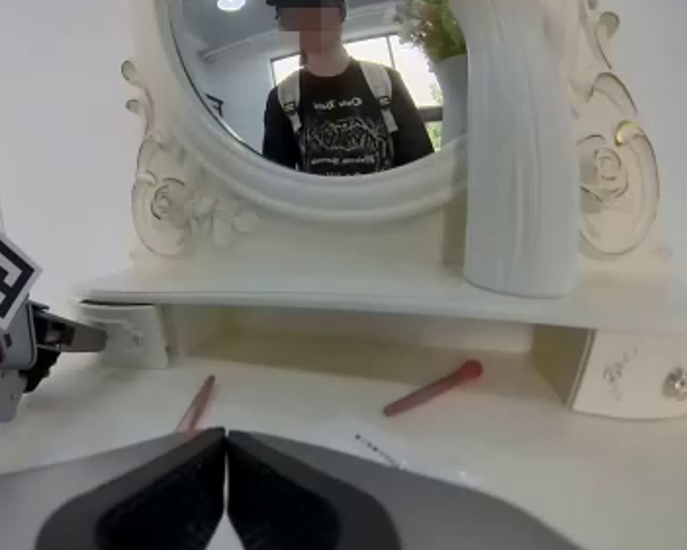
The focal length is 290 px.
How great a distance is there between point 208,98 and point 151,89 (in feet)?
0.290

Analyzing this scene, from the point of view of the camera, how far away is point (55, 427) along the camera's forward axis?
0.157m

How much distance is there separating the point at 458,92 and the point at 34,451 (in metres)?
0.569

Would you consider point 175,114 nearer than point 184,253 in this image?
Yes

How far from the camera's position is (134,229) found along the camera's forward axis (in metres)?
0.376

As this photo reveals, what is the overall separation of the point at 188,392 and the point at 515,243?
0.982 feet

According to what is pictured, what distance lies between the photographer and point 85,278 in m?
0.450

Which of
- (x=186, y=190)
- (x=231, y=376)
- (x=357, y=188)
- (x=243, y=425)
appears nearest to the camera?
(x=243, y=425)

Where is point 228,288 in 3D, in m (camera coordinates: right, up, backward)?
(-0.108, -0.013, -0.266)

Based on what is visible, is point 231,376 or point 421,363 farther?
point 421,363

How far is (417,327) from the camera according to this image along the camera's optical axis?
1.089ft

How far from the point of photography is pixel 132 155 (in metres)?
0.353

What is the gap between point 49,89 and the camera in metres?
0.356

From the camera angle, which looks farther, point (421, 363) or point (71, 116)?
point (71, 116)

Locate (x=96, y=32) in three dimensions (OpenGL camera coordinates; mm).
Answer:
(-377, 440, -308)

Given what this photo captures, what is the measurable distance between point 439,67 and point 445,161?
0.164 m

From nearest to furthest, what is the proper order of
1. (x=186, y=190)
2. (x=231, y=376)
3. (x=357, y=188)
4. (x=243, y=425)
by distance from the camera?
1. (x=243, y=425)
2. (x=231, y=376)
3. (x=357, y=188)
4. (x=186, y=190)

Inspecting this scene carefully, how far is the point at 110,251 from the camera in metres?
0.413

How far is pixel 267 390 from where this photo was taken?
25.2 centimetres

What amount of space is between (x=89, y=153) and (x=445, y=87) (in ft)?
1.863

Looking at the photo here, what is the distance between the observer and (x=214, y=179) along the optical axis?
1.107 ft

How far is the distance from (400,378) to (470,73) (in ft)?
0.878

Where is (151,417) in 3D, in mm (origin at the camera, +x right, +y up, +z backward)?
(-155, -124, -197)
